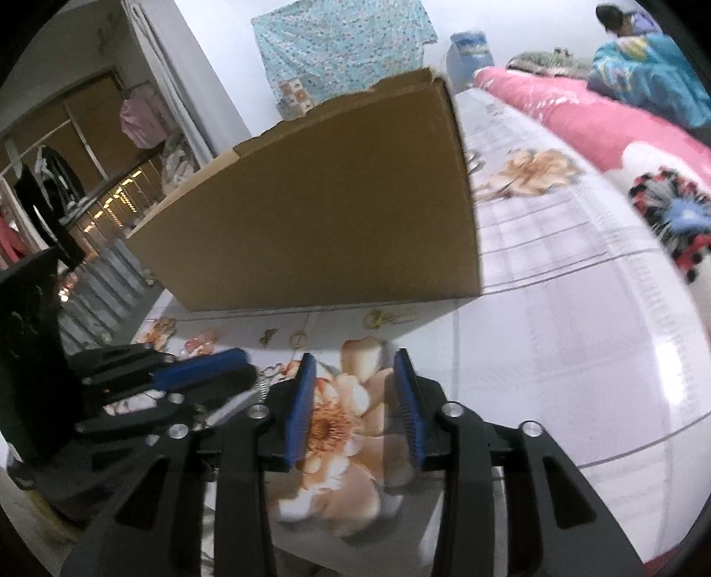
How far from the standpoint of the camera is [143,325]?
1.029 feet

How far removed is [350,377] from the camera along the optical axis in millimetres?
144

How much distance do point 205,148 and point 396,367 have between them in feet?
6.680

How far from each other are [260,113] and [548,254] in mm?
2140

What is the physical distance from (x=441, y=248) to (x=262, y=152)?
0.308 ft

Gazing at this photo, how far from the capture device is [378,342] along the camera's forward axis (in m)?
0.153

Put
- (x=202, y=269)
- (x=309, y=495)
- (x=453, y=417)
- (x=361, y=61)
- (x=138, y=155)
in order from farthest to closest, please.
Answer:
(x=138, y=155) > (x=361, y=61) > (x=202, y=269) > (x=309, y=495) > (x=453, y=417)

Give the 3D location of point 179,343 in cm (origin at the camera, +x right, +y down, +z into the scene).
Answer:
(-18.3, 5.3, 24.3)

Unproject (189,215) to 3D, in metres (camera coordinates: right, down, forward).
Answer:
(-0.103, -0.049, 0.145)

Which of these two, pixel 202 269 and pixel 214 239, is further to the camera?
pixel 202 269

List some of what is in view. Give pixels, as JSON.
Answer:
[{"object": "pink blanket", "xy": [577, 119]}]

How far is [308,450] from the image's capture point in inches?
4.79

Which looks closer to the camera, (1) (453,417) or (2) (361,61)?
(1) (453,417)

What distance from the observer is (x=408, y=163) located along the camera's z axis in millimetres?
96

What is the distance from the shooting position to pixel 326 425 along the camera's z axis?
12.9cm

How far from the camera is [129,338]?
150.0 centimetres

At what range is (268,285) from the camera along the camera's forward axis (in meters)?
0.186

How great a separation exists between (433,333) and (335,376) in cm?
5.9
